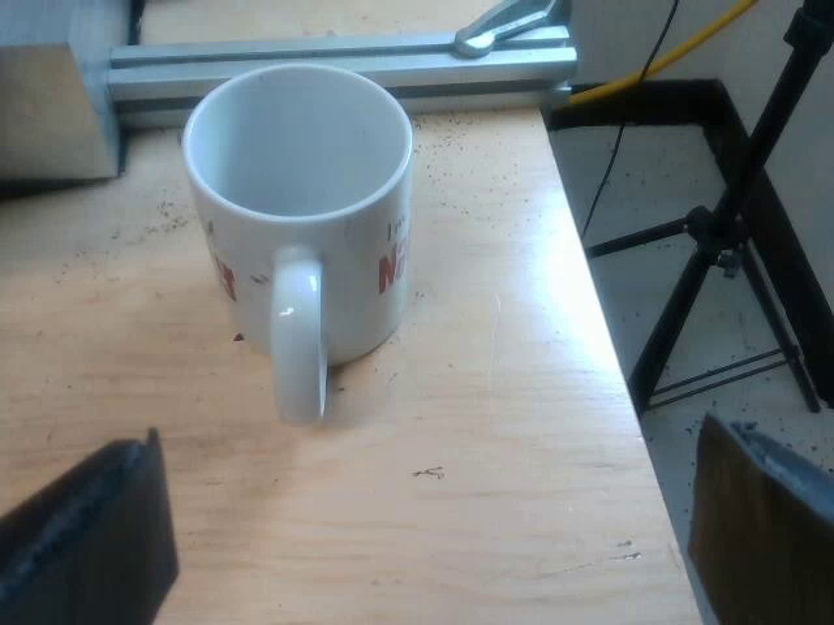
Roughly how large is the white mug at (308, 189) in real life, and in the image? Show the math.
Actual size: about 12.2 cm
Endpoints: (278, 65), (350, 360)
Apparent size = sqrt((350 - 278)^2 + (360 - 65)^2) = 304 px
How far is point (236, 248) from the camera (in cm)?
28.3
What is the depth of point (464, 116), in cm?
43.5
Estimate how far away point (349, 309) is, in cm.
31.5
